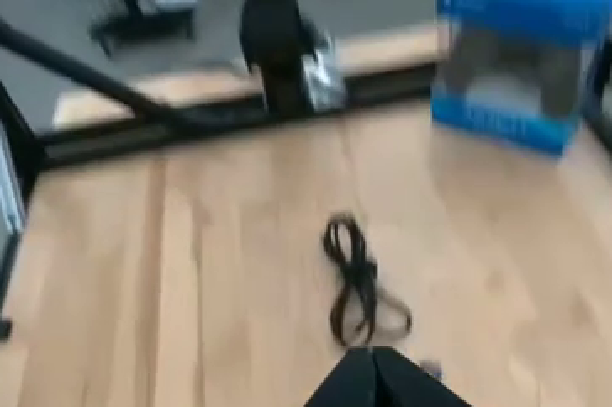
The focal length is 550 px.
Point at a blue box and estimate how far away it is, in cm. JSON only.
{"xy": [523, 17], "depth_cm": 54.4}
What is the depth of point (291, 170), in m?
0.681
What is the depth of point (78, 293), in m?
0.603
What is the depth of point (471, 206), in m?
0.609
